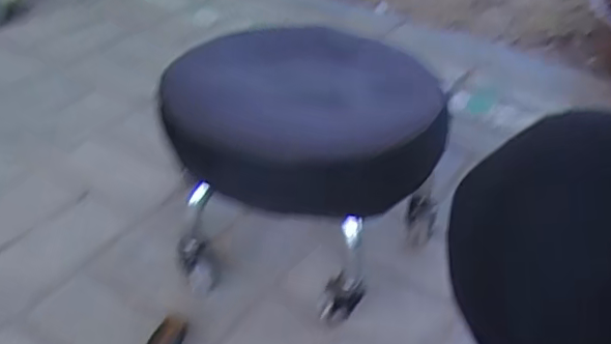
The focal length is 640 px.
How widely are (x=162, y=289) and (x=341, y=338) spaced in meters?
0.207

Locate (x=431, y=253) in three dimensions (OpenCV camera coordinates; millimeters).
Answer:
(159, 103, 802)

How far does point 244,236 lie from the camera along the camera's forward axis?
77.8 centimetres

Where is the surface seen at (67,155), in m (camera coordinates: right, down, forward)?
(-0.336, -0.023, 0.899)

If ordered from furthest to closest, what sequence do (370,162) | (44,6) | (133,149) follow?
(44,6) > (133,149) > (370,162)

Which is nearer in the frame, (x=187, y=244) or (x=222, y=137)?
(x=222, y=137)

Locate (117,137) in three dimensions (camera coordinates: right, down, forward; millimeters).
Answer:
(-273, -50, 923)

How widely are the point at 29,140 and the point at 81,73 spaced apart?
0.621 ft

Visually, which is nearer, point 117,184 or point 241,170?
point 241,170

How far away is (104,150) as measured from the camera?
0.911m

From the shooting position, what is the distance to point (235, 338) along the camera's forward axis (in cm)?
68.1

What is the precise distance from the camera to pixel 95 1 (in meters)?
1.253

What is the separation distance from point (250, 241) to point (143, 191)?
165 millimetres

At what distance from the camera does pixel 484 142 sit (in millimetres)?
1024

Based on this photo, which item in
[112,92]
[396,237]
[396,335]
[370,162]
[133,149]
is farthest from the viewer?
[112,92]

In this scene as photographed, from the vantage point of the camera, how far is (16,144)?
0.936 meters

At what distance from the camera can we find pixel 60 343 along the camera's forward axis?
25.75 inches

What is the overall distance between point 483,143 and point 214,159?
0.543 m

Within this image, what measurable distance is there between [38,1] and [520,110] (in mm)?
940

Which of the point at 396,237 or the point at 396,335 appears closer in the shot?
the point at 396,335

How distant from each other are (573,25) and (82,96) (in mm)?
1054

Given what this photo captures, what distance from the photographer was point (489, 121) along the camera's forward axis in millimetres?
1021

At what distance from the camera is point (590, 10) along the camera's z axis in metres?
1.336
